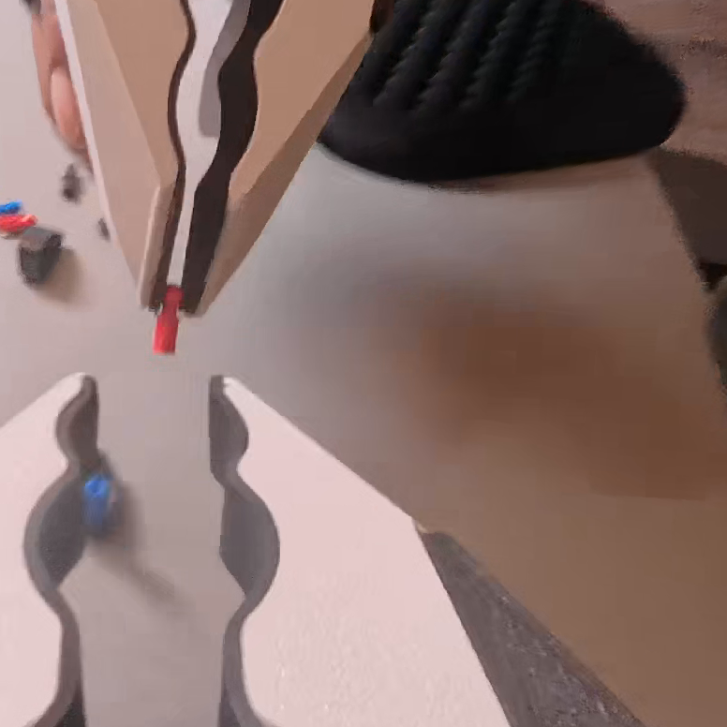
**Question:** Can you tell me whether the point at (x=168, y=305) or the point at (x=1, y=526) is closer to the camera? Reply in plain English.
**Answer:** Between the point at (x=168, y=305) and the point at (x=1, y=526), the one that comes first in depth is the point at (x=1, y=526).

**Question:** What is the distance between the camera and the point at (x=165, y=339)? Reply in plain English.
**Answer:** Looking through the camera, the point at (x=165, y=339) is about 15.3 cm away.

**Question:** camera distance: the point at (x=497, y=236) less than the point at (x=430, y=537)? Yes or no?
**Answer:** No.

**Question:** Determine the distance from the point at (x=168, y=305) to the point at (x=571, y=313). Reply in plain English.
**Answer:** The actual distance between the point at (x=168, y=305) and the point at (x=571, y=313) is close to 19.0 cm.

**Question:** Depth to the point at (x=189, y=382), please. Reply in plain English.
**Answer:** Relative to the camera, the point at (x=189, y=382) sits at a depth of 23.4 cm.

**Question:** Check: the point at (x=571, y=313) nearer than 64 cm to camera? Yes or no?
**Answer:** Yes.

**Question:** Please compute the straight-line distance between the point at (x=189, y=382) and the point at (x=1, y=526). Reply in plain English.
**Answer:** As the crow flies, the point at (x=189, y=382) to the point at (x=1, y=526) is 15.1 cm.

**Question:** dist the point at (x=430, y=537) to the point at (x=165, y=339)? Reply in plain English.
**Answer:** The distance from the point at (x=430, y=537) to the point at (x=165, y=339) is 7.8 cm.

